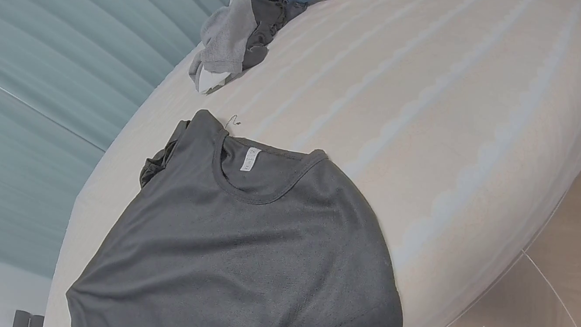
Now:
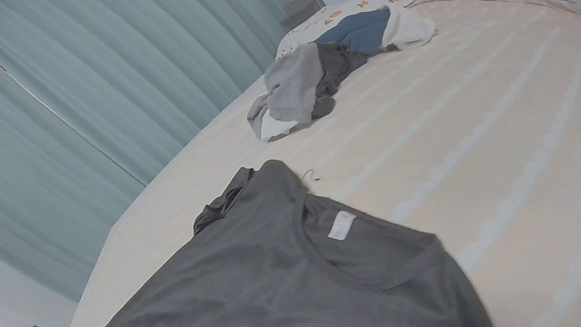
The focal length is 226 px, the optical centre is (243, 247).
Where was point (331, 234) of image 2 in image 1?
[242, 168]
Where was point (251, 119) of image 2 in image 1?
[193, 74]
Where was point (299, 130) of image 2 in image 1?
[233, 80]
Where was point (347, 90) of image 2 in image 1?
[280, 39]
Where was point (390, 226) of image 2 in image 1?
[288, 154]
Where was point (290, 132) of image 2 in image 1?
[225, 83]
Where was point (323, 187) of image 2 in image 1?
[242, 130]
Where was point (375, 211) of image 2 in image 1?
[278, 144]
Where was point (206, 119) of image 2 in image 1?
[161, 77]
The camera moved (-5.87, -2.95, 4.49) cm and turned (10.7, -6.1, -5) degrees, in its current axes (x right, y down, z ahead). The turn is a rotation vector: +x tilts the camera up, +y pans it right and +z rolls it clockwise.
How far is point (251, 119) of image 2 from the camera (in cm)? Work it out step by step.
Match in image 1: (193, 74)
Lens distortion: too large to triangulate
Depth by eye ≈ 52.5 cm
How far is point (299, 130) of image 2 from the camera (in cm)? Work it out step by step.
Match in image 1: (233, 80)
Lens distortion: too large to triangulate
Depth by eye ≈ 40.4 cm
